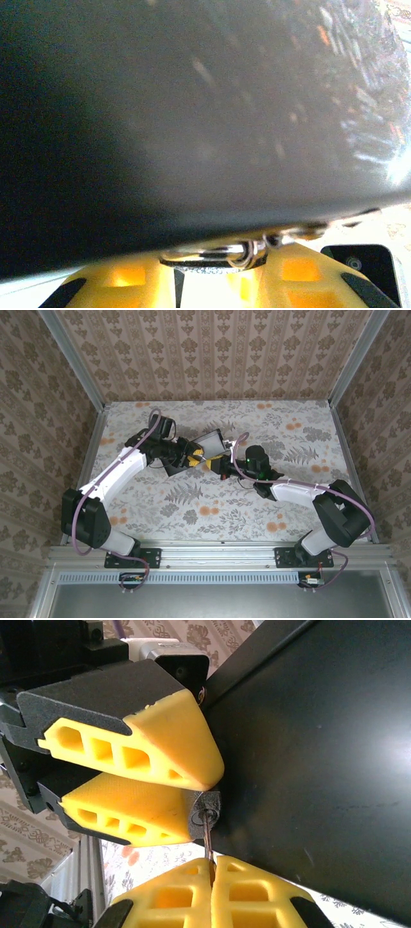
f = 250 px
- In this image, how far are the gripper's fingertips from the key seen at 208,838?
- 11mm
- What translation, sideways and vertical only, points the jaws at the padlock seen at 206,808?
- left by 1mm and up by 18mm
